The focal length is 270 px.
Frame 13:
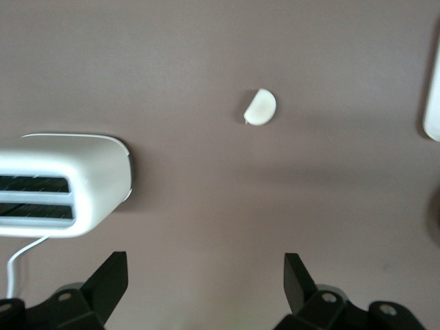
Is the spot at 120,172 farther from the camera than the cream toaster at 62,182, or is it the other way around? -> The spot at 120,172.
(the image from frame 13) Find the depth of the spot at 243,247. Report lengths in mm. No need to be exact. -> Approx. 565 mm.
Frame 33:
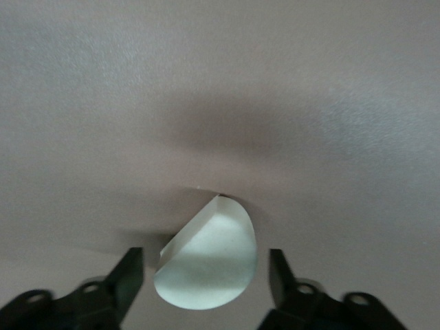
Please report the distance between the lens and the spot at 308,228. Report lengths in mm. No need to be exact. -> Approx. 173 mm.
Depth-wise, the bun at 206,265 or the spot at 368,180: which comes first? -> The bun at 206,265.
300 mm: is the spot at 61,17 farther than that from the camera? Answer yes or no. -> No.
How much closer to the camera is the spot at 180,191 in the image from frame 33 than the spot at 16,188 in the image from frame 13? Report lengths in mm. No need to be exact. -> 228 mm.
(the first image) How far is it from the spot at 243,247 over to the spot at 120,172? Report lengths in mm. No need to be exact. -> Approx. 292 mm.
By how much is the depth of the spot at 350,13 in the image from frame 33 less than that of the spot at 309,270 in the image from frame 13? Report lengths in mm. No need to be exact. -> 436 mm.
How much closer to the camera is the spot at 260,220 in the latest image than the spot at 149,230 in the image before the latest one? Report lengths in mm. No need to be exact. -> 392 mm.
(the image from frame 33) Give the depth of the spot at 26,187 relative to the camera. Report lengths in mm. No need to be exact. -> Approx. 158 mm.
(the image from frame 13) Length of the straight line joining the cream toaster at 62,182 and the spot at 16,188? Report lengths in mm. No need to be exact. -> Approx. 70 mm.
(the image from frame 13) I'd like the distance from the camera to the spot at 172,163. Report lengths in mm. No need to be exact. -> Approx. 520 mm.
